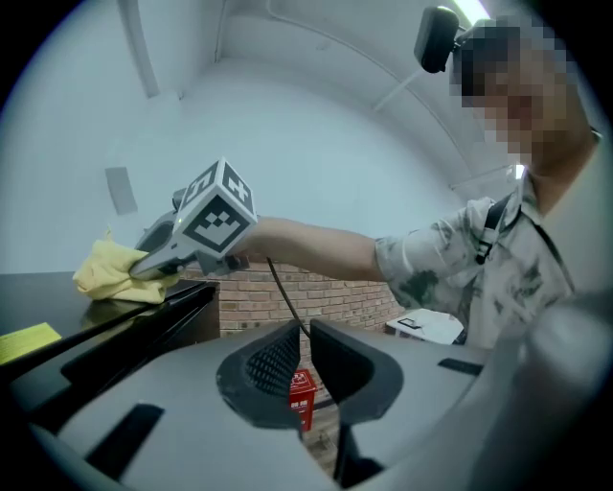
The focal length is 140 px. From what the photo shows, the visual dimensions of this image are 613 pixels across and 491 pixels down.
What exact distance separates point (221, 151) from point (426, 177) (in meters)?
2.338

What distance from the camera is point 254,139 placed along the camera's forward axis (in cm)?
74.8

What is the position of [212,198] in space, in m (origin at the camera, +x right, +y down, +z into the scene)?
(-0.084, -0.042, 0.113)

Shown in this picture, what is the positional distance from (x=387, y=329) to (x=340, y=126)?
1.908m

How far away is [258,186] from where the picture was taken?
0.739 meters

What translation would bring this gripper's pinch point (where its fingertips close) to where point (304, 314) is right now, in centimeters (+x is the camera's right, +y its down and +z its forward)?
(-2.2, 41.1, 79.6)

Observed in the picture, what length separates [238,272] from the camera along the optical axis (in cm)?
78.8

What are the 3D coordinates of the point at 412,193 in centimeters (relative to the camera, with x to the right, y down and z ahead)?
(116.6, -56.5, 133.0)

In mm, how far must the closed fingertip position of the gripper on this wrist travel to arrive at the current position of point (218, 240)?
123

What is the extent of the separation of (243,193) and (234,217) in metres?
0.034

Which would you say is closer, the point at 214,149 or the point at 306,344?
the point at 214,149

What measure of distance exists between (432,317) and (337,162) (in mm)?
1689

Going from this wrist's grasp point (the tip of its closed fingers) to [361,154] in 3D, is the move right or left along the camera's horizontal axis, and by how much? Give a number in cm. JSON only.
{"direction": "right", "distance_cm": 46.5}

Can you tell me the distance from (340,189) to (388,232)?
551 millimetres

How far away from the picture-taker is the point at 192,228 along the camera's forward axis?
0.384 feet

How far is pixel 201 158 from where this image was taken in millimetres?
628

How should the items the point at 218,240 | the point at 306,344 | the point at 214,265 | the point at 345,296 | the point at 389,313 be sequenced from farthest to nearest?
the point at 389,313 > the point at 345,296 > the point at 306,344 > the point at 214,265 > the point at 218,240

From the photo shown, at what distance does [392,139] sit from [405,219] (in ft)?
3.262

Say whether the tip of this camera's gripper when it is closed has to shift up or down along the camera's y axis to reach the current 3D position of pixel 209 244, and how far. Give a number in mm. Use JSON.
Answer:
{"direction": "up", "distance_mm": 54}

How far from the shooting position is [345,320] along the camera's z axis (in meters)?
1.015

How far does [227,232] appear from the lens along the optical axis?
14.5cm

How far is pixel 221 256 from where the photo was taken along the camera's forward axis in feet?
0.525

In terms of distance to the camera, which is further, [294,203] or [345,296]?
[345,296]

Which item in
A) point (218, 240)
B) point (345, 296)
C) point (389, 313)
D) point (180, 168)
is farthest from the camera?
point (389, 313)

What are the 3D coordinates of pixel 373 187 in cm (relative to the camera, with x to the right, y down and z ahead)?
(54.8, -46.9, 107.8)

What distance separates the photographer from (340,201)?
933mm

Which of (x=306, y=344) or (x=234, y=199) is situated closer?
(x=234, y=199)
